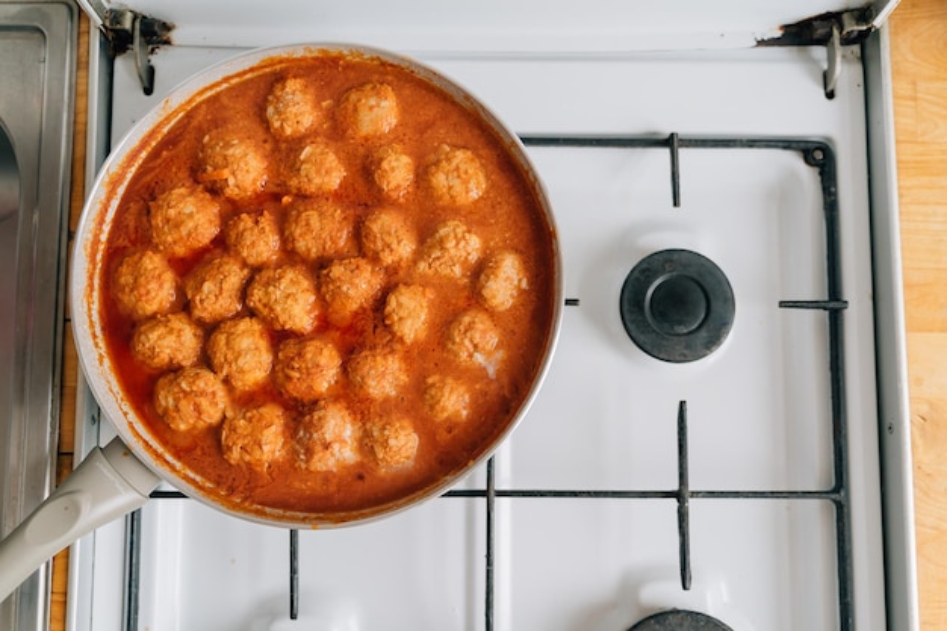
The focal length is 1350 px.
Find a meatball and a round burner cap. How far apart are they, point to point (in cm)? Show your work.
Meatball: pixel (191, 398), depth ≈ 76.9 cm
Round burner cap: pixel (676, 306), depth ≈ 83.4 cm
Offset across the image ≈ 29.1 cm
Depth offset = 83.4 − 76.9 = 6.5 cm
Distance = √(offset across the image² + depth offset²) = √(29.1² + 6.5²) = 29.8 cm
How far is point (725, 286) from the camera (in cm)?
83.2
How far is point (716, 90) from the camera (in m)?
0.86
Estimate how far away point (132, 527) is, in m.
0.84
